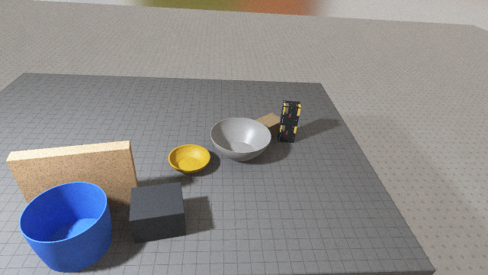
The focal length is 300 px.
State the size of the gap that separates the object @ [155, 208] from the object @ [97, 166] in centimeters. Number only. 1.9
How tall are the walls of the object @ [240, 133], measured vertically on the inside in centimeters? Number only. 6.0
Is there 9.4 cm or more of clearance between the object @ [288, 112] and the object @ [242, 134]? No.
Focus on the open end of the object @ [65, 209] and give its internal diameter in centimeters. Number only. 13.3
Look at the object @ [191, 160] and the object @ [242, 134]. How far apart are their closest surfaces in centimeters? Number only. 2.2
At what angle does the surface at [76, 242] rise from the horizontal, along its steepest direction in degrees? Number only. 88
